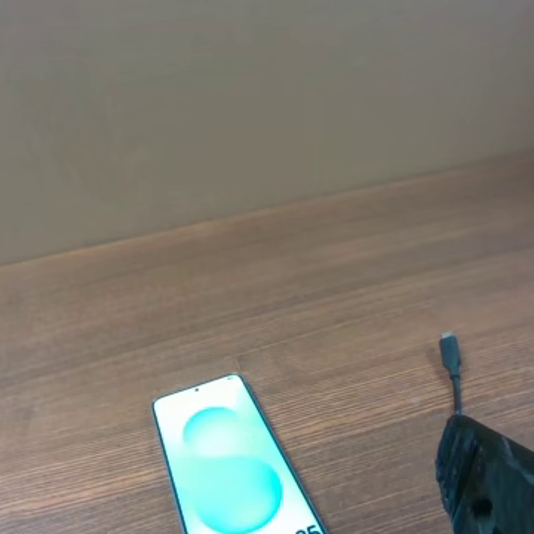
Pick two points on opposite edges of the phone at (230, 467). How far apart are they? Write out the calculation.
Real size ≈ 6.7 cm
Opposite edges: (173, 486), (280, 452)
Size in pixels = √((280 − 173)² + (486 − 452)²) = 112 px
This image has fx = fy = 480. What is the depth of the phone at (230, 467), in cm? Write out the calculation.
Depth = focal length × real size ÷ size in pixels = 480 × 6.7 ÷ 112 = 28.7 cm
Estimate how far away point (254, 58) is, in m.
0.558
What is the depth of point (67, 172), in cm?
57.1
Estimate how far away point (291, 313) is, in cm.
42.9
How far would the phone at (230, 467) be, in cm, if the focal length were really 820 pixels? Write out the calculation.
Depth = focal length × real size ÷ size in pixels = 820 × 6.7 ÷ 112 = 49.1 cm
